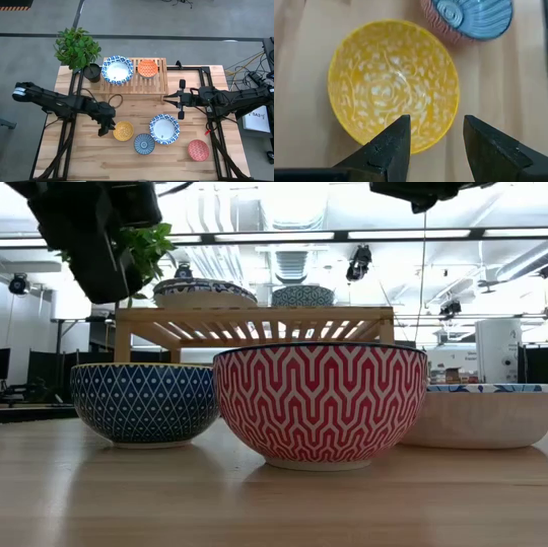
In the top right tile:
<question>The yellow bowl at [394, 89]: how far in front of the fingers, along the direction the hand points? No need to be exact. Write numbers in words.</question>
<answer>one hundred eighteen millimetres</answer>
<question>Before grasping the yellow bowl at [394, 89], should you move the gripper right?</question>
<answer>no</answer>
